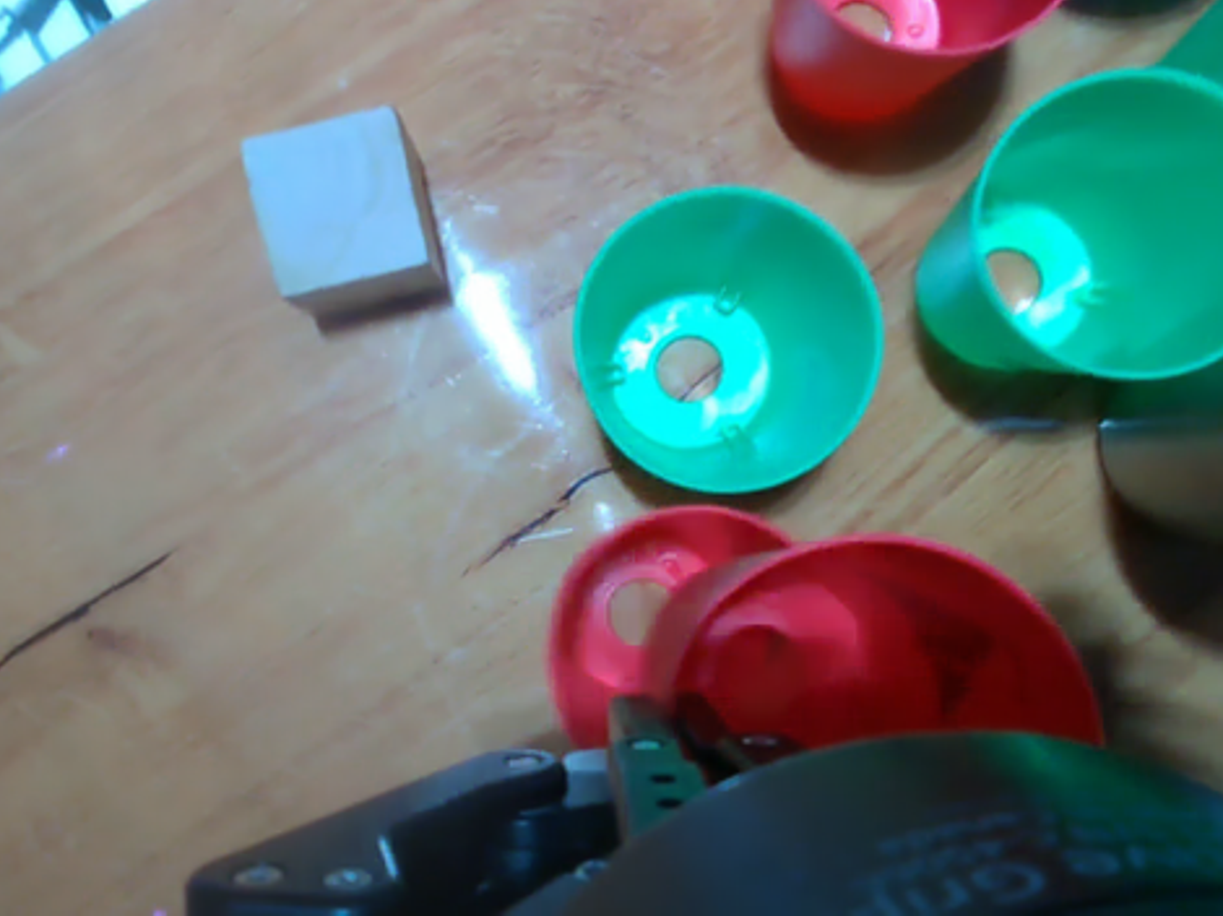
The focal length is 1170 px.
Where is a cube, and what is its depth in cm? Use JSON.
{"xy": [334, 173], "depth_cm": 34.5}
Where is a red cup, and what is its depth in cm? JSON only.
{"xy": [854, 74], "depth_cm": 32.8}
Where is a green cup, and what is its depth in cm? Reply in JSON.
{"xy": [1120, 196], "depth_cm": 34.3}
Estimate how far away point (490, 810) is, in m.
0.132
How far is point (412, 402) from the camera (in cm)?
39.4
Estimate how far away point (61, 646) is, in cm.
40.3
